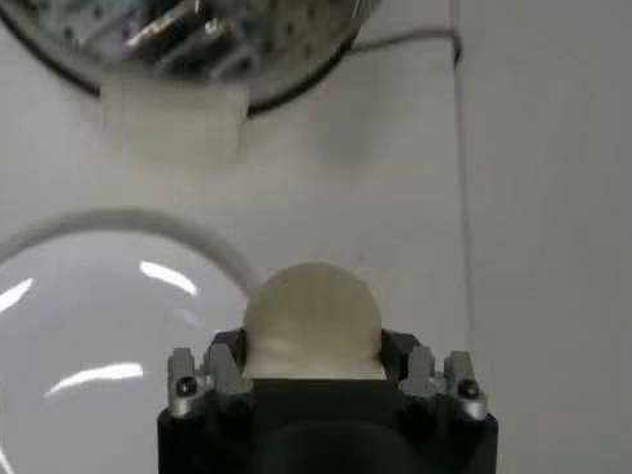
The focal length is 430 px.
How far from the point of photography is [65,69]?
10.84 inches

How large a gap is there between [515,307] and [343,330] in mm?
321

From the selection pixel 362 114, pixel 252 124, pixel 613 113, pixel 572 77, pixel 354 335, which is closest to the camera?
pixel 354 335

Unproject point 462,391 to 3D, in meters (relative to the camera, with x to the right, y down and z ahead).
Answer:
(0.052, 0.055, 0.156)

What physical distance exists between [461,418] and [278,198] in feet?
1.12

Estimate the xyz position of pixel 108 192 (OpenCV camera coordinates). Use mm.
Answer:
(-206, -44, 414)

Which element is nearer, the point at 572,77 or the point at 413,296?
the point at 572,77

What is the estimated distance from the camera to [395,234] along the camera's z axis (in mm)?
499

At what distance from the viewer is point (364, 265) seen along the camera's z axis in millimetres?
483

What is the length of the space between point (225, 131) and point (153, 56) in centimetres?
9.1

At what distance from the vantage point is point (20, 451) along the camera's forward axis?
371 mm

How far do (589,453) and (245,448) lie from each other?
382 millimetres

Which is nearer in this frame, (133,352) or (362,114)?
(133,352)

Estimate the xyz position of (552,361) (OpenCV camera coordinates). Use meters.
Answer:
(0.224, 0.119, 0.419)

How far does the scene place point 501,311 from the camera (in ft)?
1.60

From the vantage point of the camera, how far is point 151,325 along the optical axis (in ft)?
1.35

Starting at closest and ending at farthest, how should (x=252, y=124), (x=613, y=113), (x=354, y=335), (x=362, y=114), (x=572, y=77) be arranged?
1. (x=354, y=335)
2. (x=613, y=113)
3. (x=572, y=77)
4. (x=252, y=124)
5. (x=362, y=114)

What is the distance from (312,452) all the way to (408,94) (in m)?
0.48

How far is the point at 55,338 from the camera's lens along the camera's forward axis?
0.39m

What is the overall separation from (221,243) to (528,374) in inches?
13.45

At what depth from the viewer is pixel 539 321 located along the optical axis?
1.425 feet

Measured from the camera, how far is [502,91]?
0.48 meters

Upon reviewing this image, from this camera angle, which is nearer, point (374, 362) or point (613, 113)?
point (374, 362)
